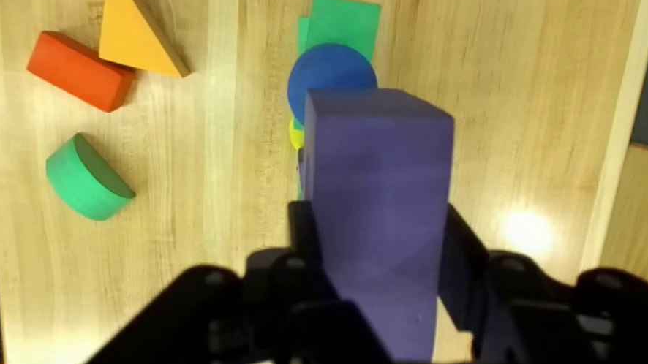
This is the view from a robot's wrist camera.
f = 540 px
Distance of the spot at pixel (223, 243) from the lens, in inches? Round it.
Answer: 21
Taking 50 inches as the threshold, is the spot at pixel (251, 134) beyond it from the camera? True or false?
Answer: false
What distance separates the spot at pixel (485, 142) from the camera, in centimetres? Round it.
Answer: 52
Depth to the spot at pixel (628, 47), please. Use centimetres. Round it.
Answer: 51
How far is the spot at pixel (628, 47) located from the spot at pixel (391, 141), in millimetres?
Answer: 457
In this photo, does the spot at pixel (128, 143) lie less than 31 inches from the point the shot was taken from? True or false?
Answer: true
